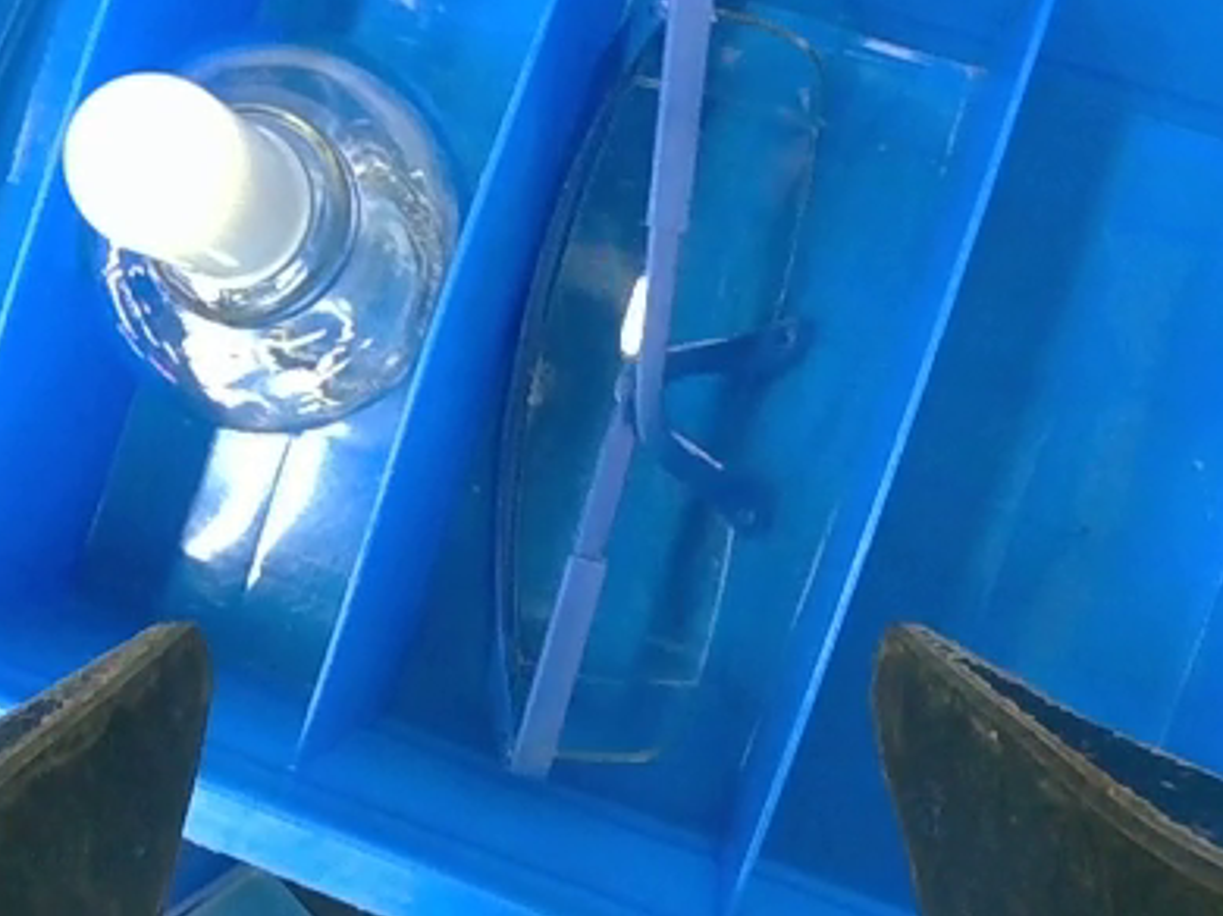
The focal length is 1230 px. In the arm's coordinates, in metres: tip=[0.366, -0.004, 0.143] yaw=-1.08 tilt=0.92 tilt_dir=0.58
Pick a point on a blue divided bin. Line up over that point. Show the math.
Blue divided bin: pixel (1168, 409)
Spot straight below the gripper: (607, 611)
Gap right in the picture ≈ 0.120 m
Gap up in the picture ≈ 0.041 m
Picture right, in the arm's axes = (cos(yaw), sin(yaw)) = (cos(-1.08), sin(-1.08)) = (0.471, -0.882)
Picture up, in the arm's axes = (-sin(yaw), cos(yaw)) = (0.882, 0.471)
Move = gap right × picture right + gap up × picture up = 0.120 × (0.471, -0.882) + 0.041 × (0.882, 0.471) = (0.093, -0.087) m
Target = tip + move = (0.366, -0.004) + (0.093, -0.087) = (0.459, -0.091) m
Distance to move = √(0.093² + (-0.087)²) = 0.127 m
Lined up already (within 0.02 m)? 0.127 ≥ 0.02, so no
